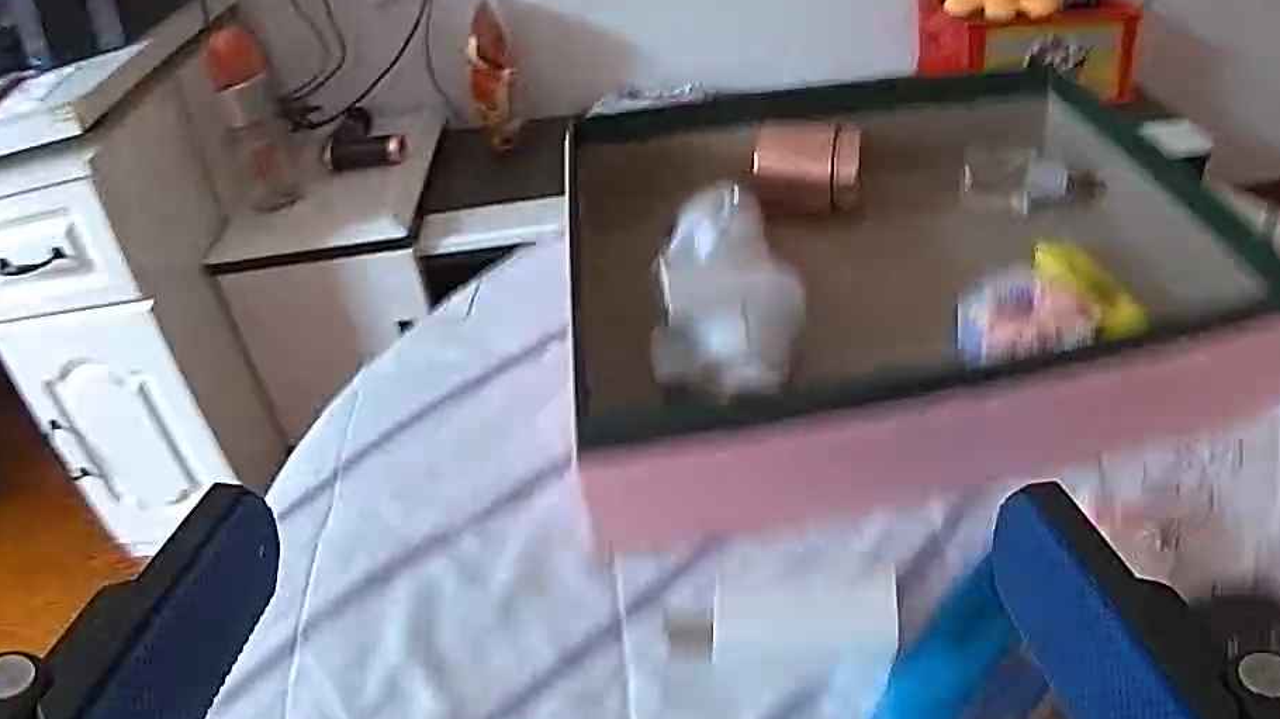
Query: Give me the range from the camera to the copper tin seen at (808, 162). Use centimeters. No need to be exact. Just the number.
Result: 41
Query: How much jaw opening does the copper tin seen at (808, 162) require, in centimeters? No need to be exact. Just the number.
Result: 5
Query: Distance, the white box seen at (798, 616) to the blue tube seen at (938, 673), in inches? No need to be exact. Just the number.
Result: 2
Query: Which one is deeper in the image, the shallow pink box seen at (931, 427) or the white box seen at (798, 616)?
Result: shallow pink box
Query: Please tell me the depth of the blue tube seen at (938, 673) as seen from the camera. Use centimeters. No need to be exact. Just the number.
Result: 20
